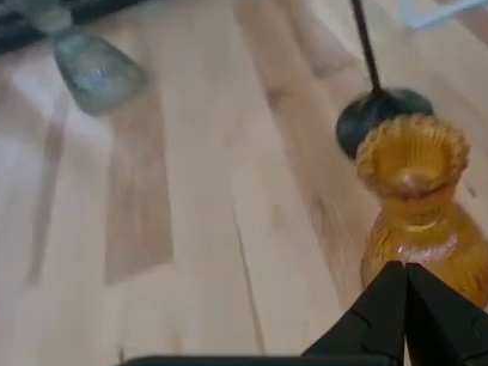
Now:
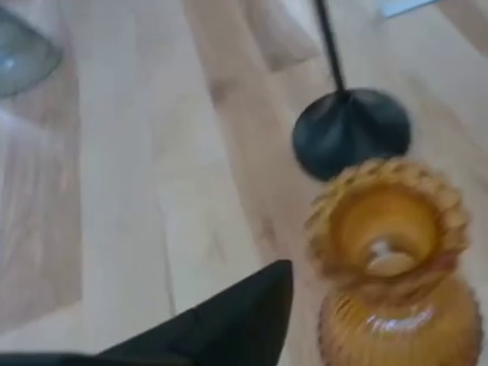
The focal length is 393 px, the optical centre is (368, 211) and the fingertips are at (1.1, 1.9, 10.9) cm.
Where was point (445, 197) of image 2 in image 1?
[451, 135]
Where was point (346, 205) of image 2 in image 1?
[383, 147]
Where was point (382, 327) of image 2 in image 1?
[411, 258]
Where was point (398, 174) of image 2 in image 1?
[419, 124]
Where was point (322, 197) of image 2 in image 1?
[364, 144]
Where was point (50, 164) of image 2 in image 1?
[142, 161]
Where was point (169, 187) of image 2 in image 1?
[238, 172]
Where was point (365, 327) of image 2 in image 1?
[399, 252]
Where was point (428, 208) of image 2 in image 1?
[440, 144]
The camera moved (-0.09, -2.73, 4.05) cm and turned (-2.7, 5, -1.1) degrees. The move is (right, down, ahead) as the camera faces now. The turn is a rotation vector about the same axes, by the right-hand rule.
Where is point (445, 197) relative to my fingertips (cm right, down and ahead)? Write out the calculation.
Match in image 1: (451, 135)
Lens distortion: small
Without the rotation = (451, 135) rotated by (2.7, -5, 1.1) degrees = (418, 118)
Disparity in y = 118 - 197 = -79 px
Pixels from centre = 118 - 211 = -93 px
Depth = (focal length * move down - pixels from centre * move ahead) / disparity = (393 * (-2.73) - (-93) * 4.05) / (-79) = (-1072.89 - (-376.65)) / (-79) = -696.24 / (-79) = 8.8 cm
Right of the camera = (x - centre x) * depth / focal length = (445 - 368) * 8.8 / 393 = 1.7 cm
Down from the camera = (y - centre y) * depth / focal length = (197 - 211) * 8.8 / 393 = -0.3 cm
Offset = (right, down, depth) - fingertips = (1.7, -0.3, 8.8) - (1.1, 1.9, 10.9) = (0.6, -2.2, -2.1) cm
Between the fingers? no
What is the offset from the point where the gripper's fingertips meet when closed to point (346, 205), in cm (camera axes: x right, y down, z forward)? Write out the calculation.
Match in image 1: (383, 147)
Lens distortion: small
Without the rotation = (383, 147) rotated by (2.7, -5, 1.1) degrees = (350, 128)
Disparity in y = 128 - 205 = -77 px
Pixels from centre = 128 - 211 = -83 px
Depth = (focal length * move down - pixels from centre * move ahead) / disparity = (393 * (-2.73) - (-83) * 4.05) / (-77) = (-1072.89 - (-336.15)) / (-77) = -736.74 / (-77) = 9.6 cm
Right of the camera = (x - centre x) * depth / focal length = (346 - 368) * 9.6 / 393 = -0.5 cm
Down from the camera = (y - centre y) * depth / focal length = (205 - 211) * 9.6 / 393 = -0.1 cm
Offset = (right, down, depth) - fingertips = (-0.5, -0.1, 9.6) - (1.1, 1.9, 10.9) = (-1.6, -2.0, -1.3) cm
Between the fingers? no
